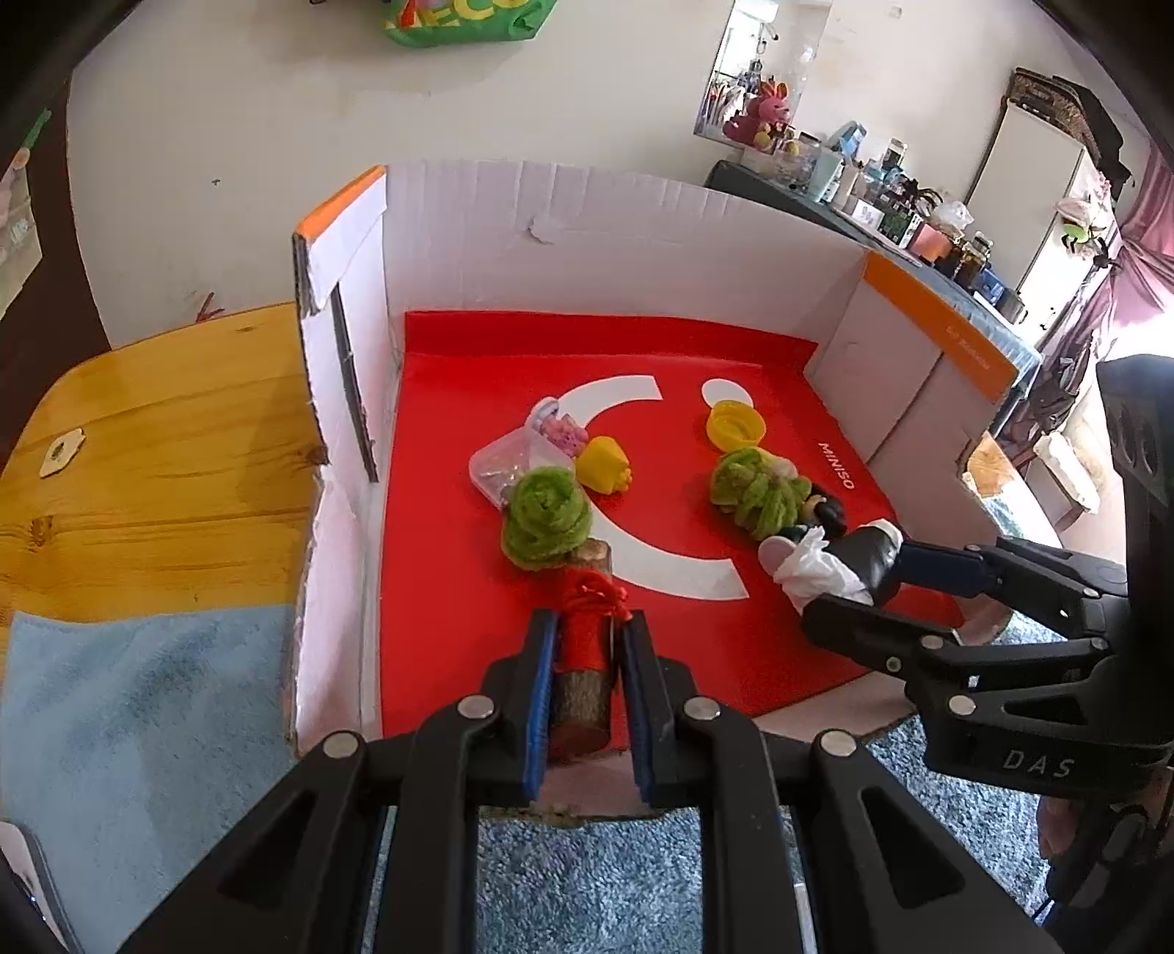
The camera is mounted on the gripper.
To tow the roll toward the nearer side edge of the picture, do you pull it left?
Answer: no
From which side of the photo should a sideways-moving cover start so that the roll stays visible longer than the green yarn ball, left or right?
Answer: left
